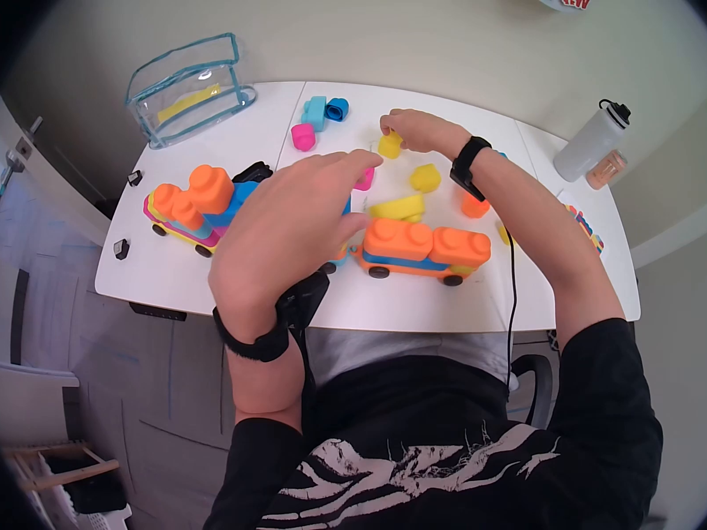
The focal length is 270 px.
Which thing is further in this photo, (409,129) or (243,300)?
(409,129)

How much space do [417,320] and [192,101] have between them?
64.5cm

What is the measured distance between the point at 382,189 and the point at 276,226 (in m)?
0.364

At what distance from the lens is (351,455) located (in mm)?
250

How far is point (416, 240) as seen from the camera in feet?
1.120

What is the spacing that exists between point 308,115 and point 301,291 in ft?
1.390

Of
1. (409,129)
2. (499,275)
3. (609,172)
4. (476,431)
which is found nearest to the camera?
(476,431)

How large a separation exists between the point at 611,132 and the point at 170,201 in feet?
2.901

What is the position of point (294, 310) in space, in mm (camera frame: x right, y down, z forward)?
(-50, 39, 225)

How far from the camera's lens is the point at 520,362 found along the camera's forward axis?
19.05 inches

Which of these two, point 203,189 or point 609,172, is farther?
point 609,172

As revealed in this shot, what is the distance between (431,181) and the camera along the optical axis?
18.59 inches

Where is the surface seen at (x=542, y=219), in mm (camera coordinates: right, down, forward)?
(206, -51, 243)

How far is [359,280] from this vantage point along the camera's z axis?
417 mm

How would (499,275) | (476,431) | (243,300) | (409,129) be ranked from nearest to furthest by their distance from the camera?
(243,300) < (476,431) < (409,129) < (499,275)

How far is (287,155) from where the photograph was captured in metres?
0.494

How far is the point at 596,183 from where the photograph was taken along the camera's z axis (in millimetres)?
552

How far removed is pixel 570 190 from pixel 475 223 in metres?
0.408

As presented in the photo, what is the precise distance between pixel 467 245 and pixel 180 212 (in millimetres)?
383

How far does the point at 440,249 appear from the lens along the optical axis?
343 millimetres

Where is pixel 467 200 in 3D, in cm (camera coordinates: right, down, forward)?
(21.7, -12.5, 47.9)

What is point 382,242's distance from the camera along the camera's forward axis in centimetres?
34.0

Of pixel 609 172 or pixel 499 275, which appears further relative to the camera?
pixel 609 172
